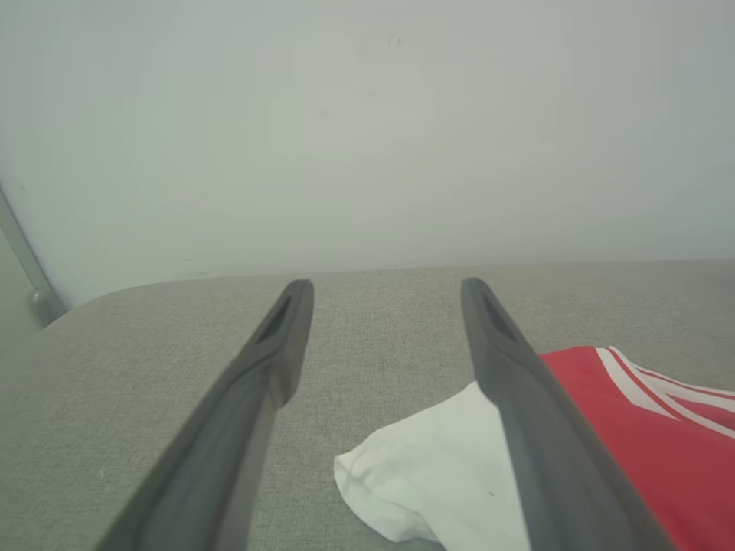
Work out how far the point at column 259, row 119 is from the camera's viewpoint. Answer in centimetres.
Roughly 55.4 centimetres

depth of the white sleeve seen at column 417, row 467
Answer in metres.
Roughly 0.217 metres

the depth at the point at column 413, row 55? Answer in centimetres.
Roughly 49.6 centimetres

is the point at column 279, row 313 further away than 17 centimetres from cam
Nope

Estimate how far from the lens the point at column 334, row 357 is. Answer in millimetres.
Roughly 307 millimetres

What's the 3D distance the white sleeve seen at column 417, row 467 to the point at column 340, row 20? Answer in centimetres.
Roughly 52.9 centimetres

